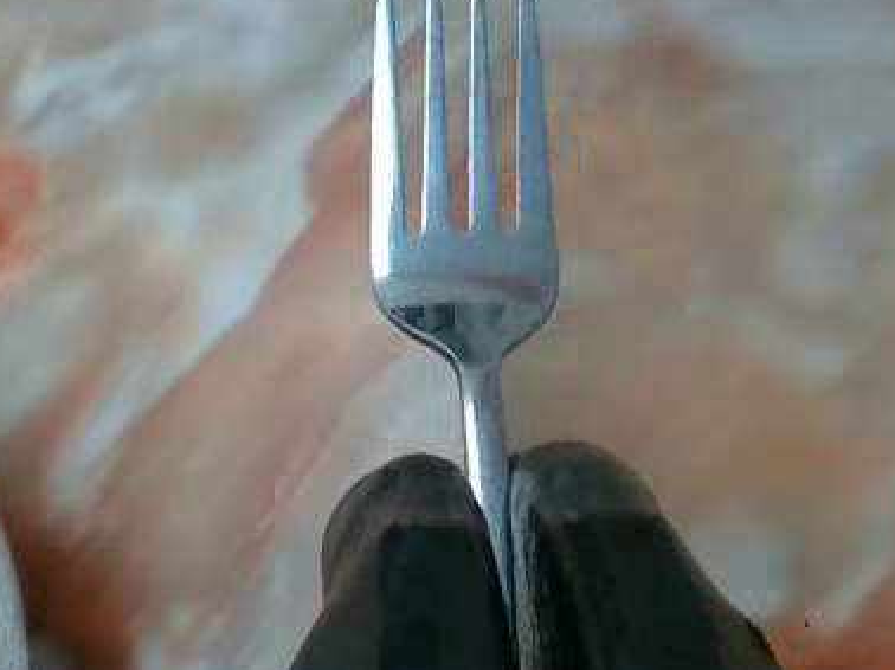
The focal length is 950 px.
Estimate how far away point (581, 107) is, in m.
0.208
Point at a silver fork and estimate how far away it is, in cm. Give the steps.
Position in the image: (469, 290)
Opposite edges: (376, 294), (558, 279)
Size in pixels = sqrt((558 - 376)^2 + (294 - 279)^2) = 183 px
Actual size ≈ 2.5 cm
Depth = focal length * actual size / size in pixels = 950 * 2.5 / 183 = 13.0 cm
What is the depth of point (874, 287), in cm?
17.7
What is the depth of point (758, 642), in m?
0.068
